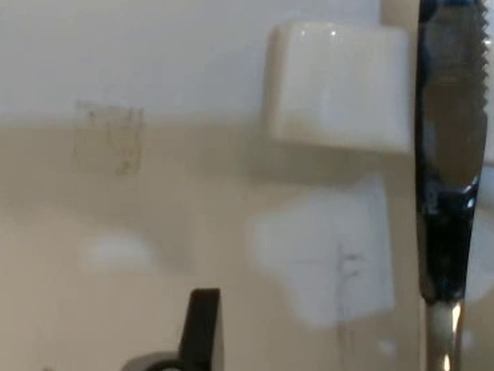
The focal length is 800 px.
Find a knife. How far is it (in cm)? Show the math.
Pixel: (450, 132)
Opposite edges: (416, 144), (484, 144)
Apparent span = 484 - 416 = 68 px
Real span ≈ 1.6 cm
Distance = focal length * real span / apparent span = 800 * 1.6 / 68 = 18.8 cm
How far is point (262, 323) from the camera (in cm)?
22.4
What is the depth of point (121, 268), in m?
0.225
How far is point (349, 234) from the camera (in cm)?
22.0
